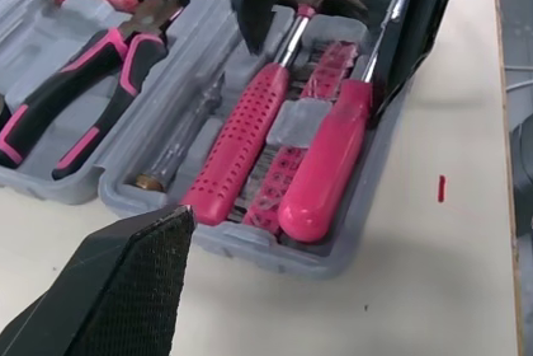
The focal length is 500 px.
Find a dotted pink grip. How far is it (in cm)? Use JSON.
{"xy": [212, 193], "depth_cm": 22.1}
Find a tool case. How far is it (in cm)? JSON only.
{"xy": [27, 34], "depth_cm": 29.4}
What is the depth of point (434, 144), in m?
0.264
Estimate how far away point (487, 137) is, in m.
0.268
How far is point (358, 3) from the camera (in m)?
0.298
